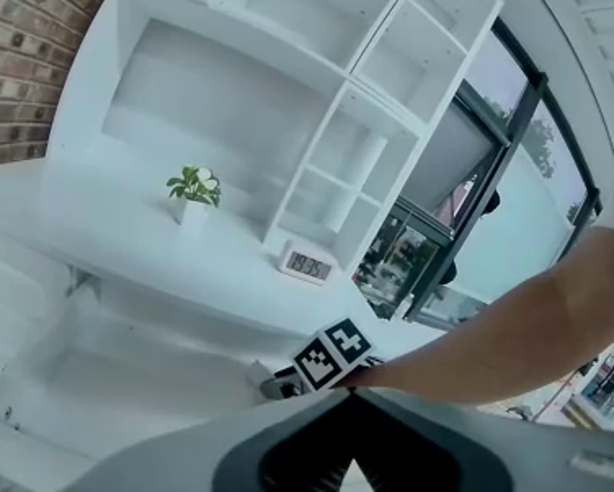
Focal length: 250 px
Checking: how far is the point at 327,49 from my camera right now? 29.4 inches
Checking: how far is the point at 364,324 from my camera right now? 21.3 inches
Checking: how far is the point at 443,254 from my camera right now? 61.3 inches
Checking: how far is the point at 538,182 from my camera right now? 61.8 inches
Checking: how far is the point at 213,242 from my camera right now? 22.5 inches
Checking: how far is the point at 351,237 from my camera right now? 32.6 inches
